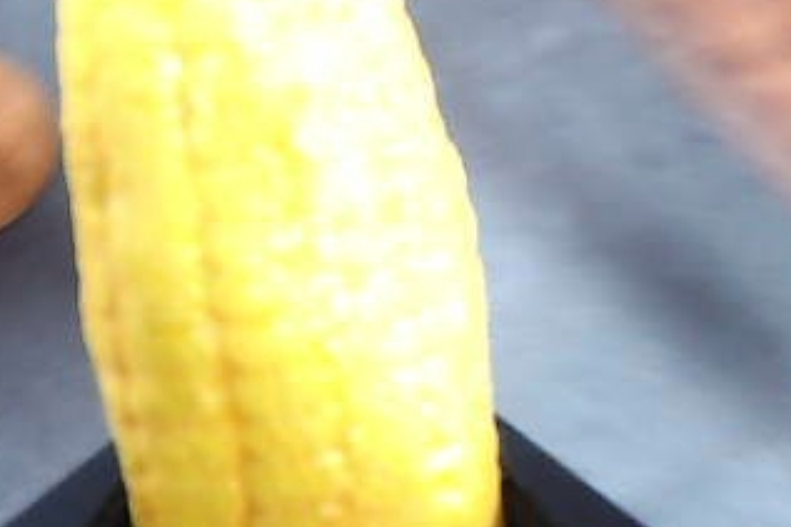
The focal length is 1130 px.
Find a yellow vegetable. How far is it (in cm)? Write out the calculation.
Location: (283, 283)
Edges: (86, 323), (483, 279)
Span in pixels = √((483 − 86)² + (323 − 279)²) = 399 px
Physical span ≈ 4.1 cm
Depth = focal length × physical span ÷ span in pixels = 1130 × 4.1 ÷ 399 = 11.6 cm
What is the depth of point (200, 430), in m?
0.113
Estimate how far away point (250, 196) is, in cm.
10.6
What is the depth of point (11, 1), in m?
0.420
